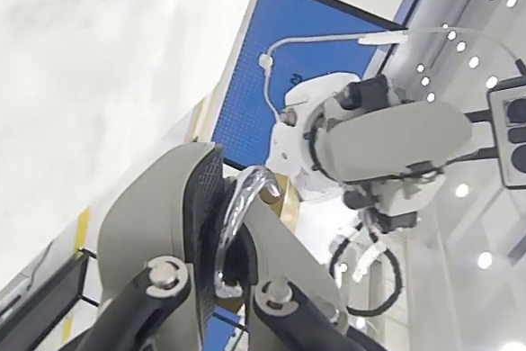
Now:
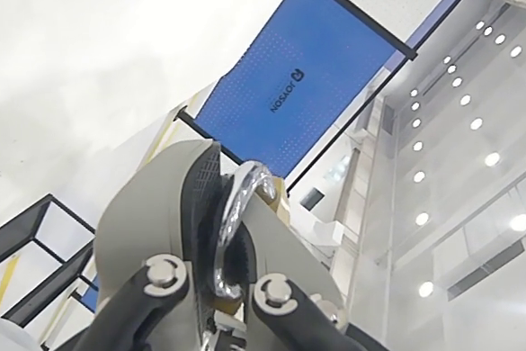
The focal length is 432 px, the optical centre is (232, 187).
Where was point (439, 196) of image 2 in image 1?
[473, 164]
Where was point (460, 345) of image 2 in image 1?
out of view
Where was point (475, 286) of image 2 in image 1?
out of view
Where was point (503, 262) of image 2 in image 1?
out of view
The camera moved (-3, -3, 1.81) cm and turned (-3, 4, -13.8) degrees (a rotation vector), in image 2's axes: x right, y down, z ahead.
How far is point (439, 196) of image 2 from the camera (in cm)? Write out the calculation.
Same point in image 1: (473, 164)
Lens distortion: small
Corrected for the turn = (473, 164) rotated by (3, -4, 13.8) degrees = (437, 195)
Shift in x = 437 − 439 = -2 px, too small to triangulate
Depth ≈ 1106.1 cm
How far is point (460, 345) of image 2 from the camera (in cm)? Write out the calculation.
Same point in image 1: out of view, so can't triangulate
Depth ≈ 886.9 cm
